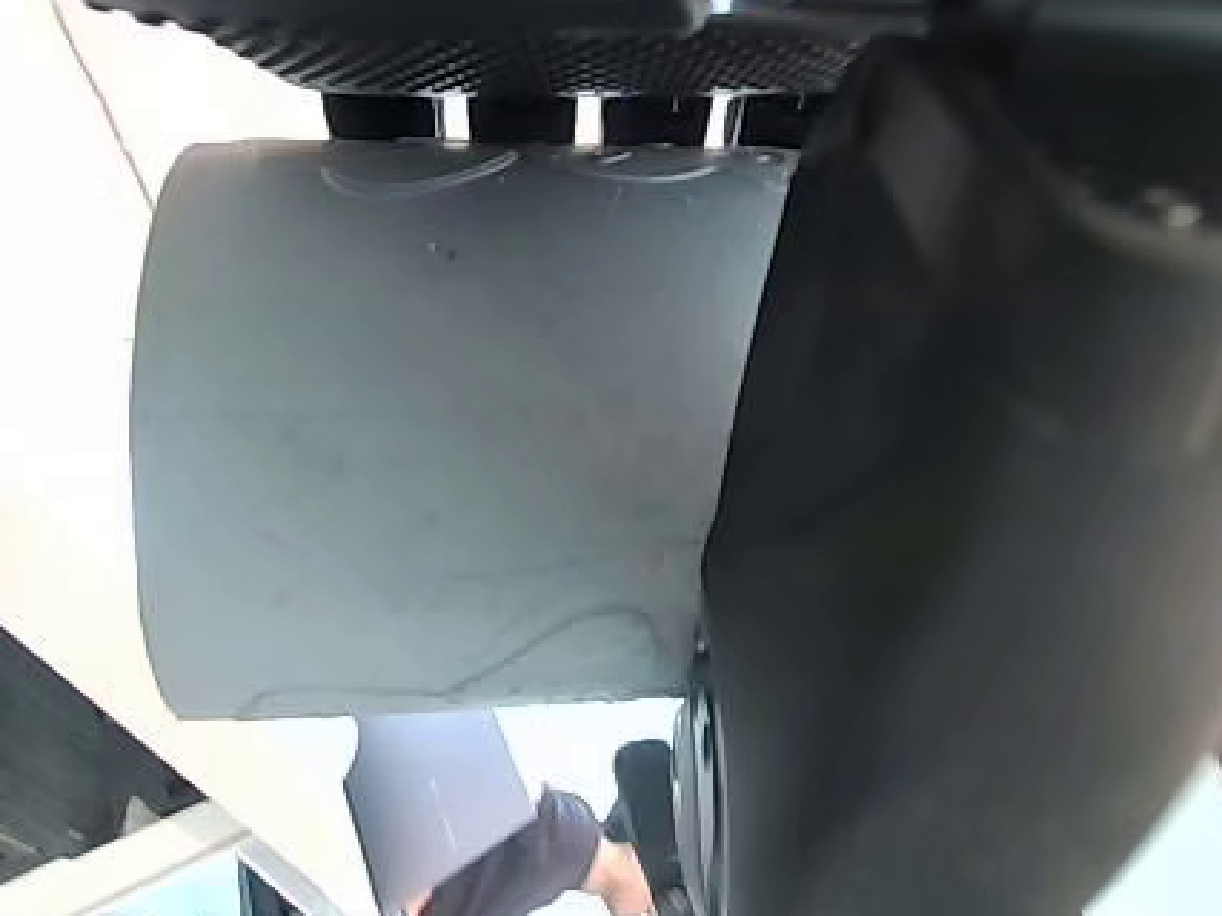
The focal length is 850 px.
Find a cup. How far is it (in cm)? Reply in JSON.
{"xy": [442, 436], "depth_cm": 8.1}
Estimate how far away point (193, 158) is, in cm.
8.6
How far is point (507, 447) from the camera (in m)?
0.081
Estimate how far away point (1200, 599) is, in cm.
4.5
